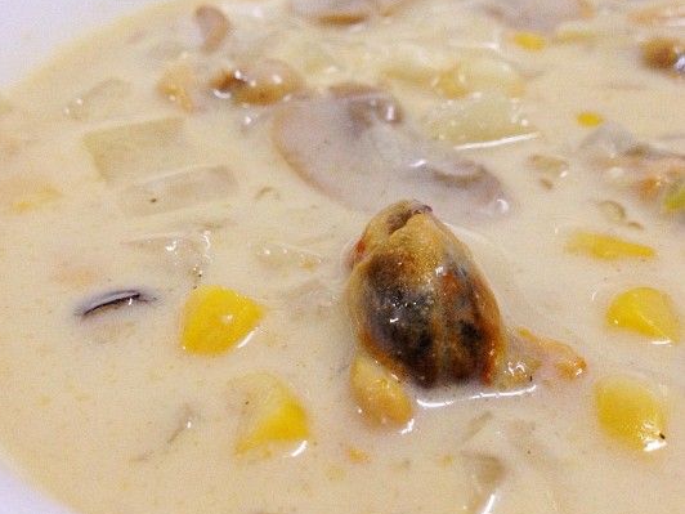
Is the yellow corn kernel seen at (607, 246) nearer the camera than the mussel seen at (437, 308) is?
no

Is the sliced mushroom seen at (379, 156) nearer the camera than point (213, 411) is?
no

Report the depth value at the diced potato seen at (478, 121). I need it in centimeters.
I'd estimate 22.2 cm.

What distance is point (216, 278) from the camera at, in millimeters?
It's roughly 193 mm from the lens.

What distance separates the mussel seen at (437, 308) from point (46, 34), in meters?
It comes to 0.104 m.

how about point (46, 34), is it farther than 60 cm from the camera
no

